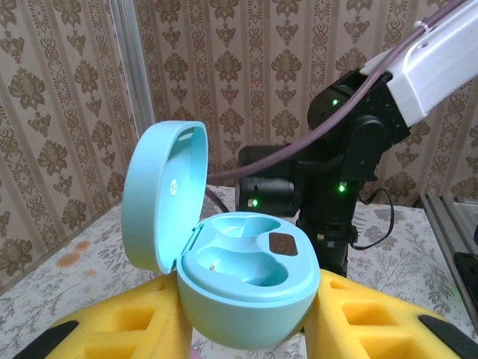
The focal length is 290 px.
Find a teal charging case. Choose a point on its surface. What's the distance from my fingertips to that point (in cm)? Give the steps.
Where the fingertips would meet: at (247, 286), depth ≈ 9.4 cm
Teal charging case: at (246, 265), depth ≈ 8.4 cm
Ahead = object depth − fingertip depth = 8.4 − 9.4 = -1.0 cm
Right of the fingertips ≈ 0.0 cm
Down from the fingertips ≈ -1.0 cm
Straight-line distance = √(ahead² + right² + down²) = √((-1.0)² + 0.0² + (-1.0)²) = 1.4 cm
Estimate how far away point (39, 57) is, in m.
0.54
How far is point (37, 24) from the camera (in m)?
0.53
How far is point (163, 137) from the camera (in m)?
0.07
